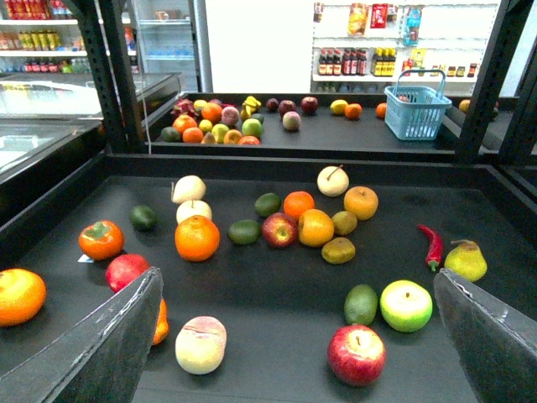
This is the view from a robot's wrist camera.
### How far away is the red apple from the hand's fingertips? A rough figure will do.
44 cm

